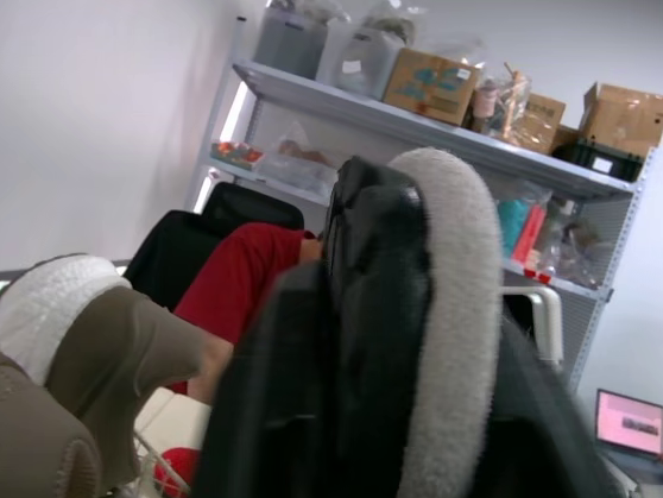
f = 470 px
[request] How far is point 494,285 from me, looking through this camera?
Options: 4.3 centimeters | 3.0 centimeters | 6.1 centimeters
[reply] 6.1 centimeters
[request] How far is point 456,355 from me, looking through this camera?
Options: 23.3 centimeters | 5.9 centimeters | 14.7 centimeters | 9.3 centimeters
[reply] 5.9 centimeters
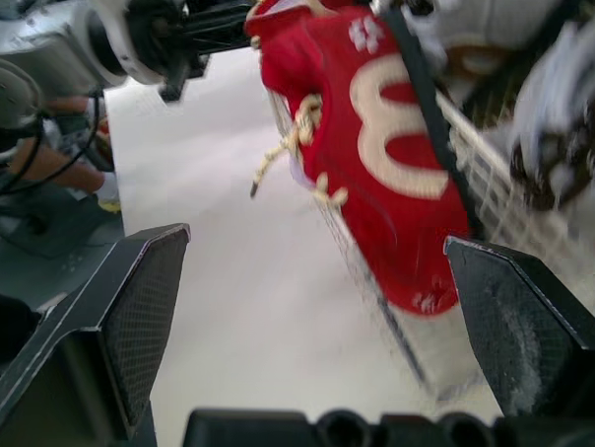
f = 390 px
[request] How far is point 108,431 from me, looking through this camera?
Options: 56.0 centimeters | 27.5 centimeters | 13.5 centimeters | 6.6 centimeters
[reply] 6.6 centimeters
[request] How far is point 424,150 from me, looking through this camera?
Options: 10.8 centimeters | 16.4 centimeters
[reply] 16.4 centimeters
